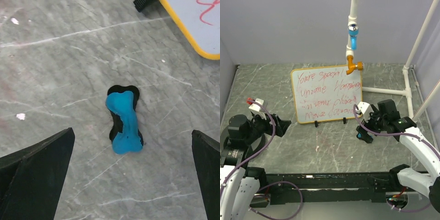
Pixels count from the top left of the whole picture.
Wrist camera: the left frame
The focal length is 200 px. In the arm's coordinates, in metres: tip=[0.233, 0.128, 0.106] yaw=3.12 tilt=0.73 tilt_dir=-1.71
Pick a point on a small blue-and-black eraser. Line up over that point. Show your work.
Small blue-and-black eraser: pixel (124, 121)
Spot straight below the gripper: (127, 116)
Error right in the image ≈ -0.004 m
Error up in the image ≈ -0.006 m
Image right, in the arm's axes = (cos(yaw), sin(yaw)) = (cos(3.12), sin(3.12)) = (-1.000, 0.022)
Image up, in the arm's axes = (-sin(yaw), cos(yaw)) = (-0.022, -1.000)
Move = error right × image right + error up × image up = -0.004 × (-1.000, 0.022) + (-0.006) × (-0.022, -1.000) = (0.004, 0.006) m
Target = tip + move = (0.233, 0.128) + (0.004, 0.006) = (0.237, 0.134) m
Length of the move = √(0.004² + 0.006²) = 0.007 m
Lined up already (within 0.02 m)? 0.007 < 0.02, so yes
